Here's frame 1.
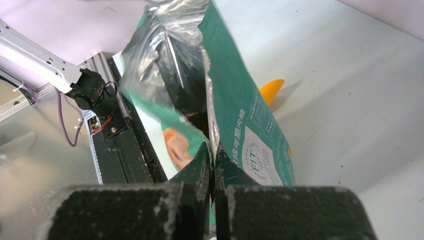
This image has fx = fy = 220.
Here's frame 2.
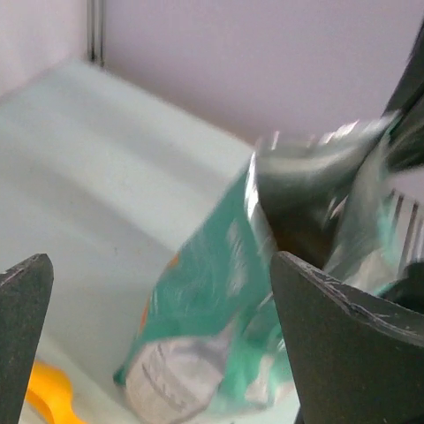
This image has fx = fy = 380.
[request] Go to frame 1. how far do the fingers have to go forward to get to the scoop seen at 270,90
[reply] 28.5 centimeters.
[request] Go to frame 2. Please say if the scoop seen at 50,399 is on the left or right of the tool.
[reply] Left.
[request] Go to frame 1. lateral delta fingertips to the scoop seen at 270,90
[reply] Right by 13.1 centimeters.
